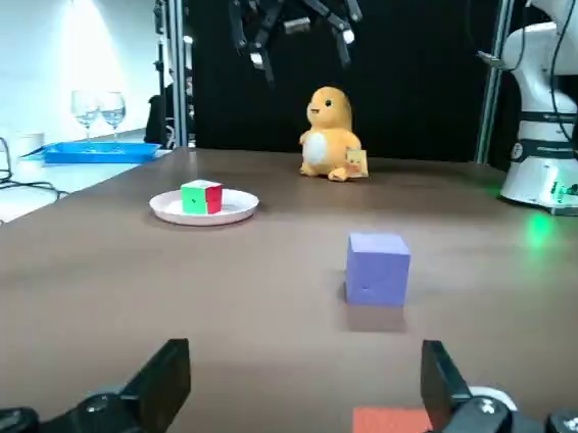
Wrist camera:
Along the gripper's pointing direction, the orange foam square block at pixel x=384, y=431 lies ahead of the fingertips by two centimetres.
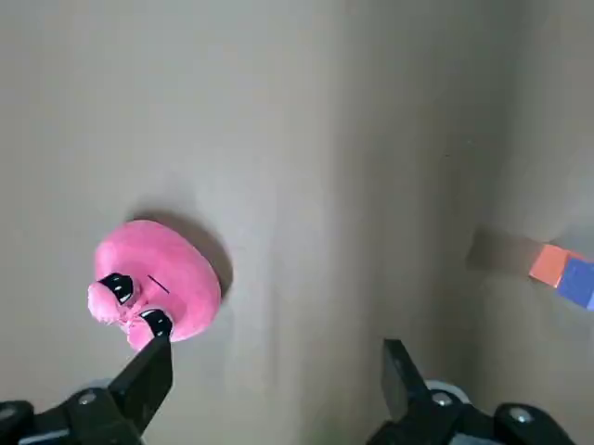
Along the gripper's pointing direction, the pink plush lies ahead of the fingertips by thirty-two centimetres.
